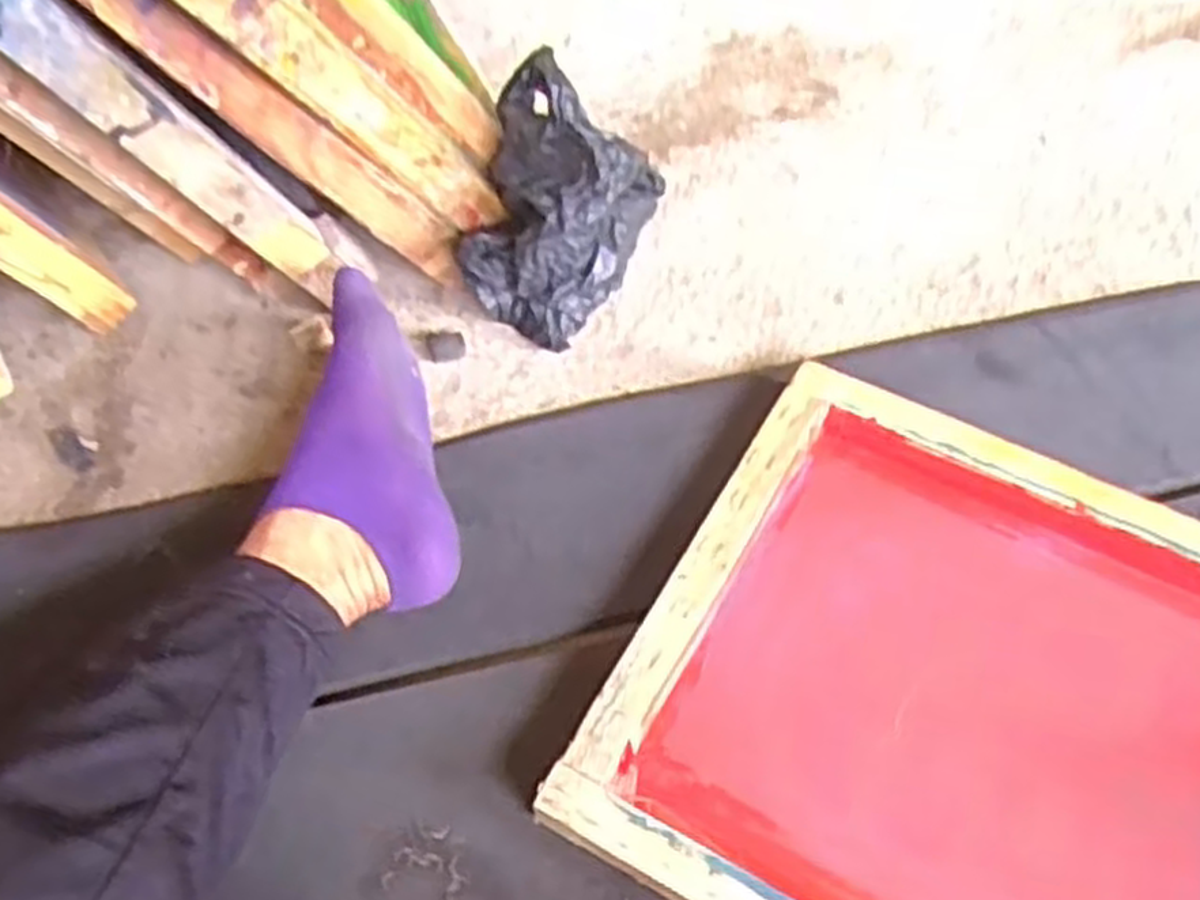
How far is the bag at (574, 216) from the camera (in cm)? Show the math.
Opposite edges: (543, 46), (562, 350)
Actual size ≈ 22.7 cm
Size in pixels = √((562 - 543)² + (350 - 46)²) = 305 px
Focal length ≈ 1050 px
Distance = focal length × actual size / size in pixels = 1050 × 22.7 / 305 = 78.1 cm
